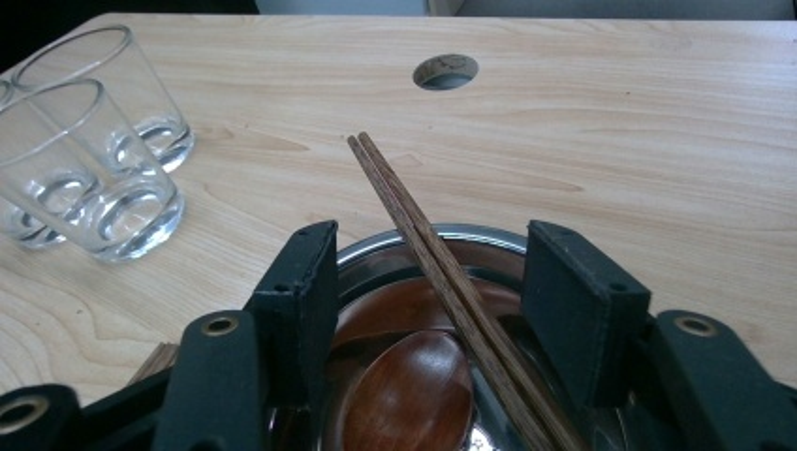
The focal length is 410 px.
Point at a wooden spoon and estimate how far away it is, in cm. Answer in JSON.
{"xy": [410, 404], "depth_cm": 14.4}
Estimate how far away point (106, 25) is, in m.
0.536
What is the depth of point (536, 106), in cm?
26.4
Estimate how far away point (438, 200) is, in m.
0.230
